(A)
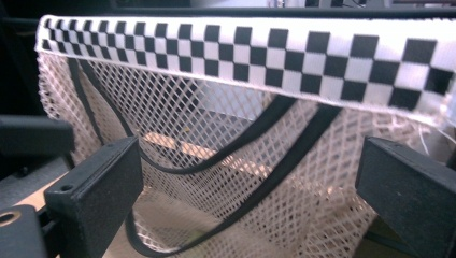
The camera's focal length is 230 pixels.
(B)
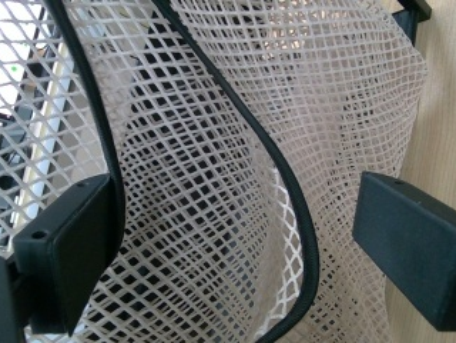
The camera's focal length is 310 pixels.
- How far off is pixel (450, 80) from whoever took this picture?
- 0.250 meters
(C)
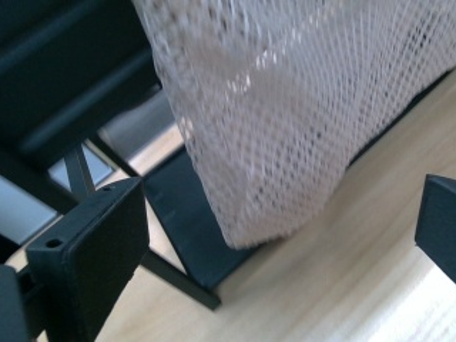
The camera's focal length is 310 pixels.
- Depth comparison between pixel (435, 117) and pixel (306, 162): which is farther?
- pixel (435, 117)
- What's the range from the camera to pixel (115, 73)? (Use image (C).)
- 0.147 meters
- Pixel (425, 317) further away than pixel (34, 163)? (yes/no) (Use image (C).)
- yes
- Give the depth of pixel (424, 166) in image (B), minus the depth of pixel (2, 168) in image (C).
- 0.114 meters
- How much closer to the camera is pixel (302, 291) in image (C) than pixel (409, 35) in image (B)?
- 0.046 meters
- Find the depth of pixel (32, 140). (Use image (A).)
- 0.136 meters
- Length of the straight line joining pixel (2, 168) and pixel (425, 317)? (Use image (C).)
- 0.238 meters
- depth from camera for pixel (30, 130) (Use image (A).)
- 0.136 meters
